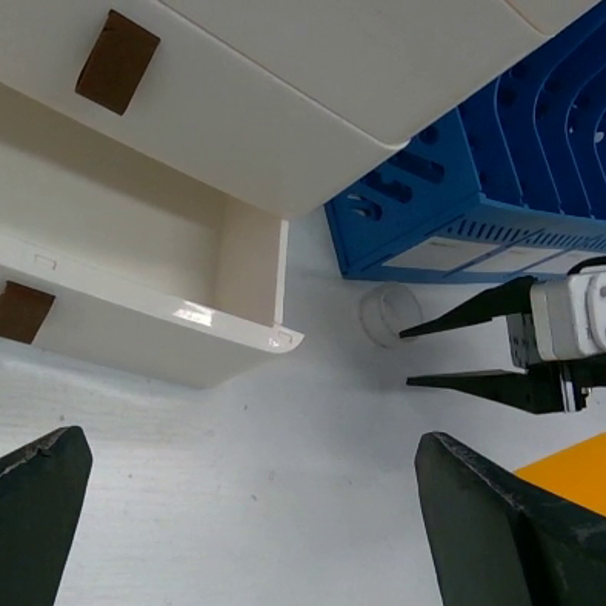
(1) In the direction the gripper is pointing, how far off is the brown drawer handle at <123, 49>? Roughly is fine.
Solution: 0.16 meters
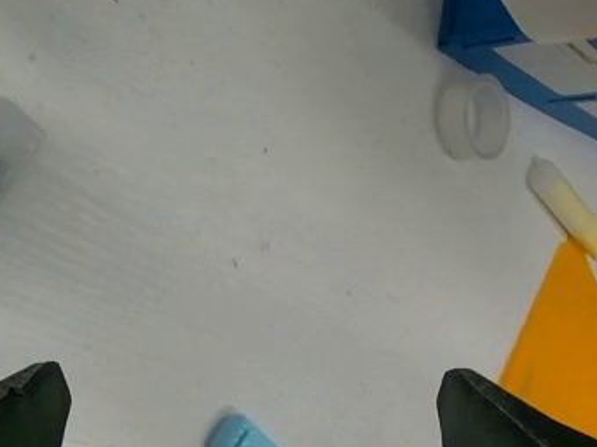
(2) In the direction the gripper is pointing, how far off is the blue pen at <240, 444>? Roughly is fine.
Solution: 0.07 meters
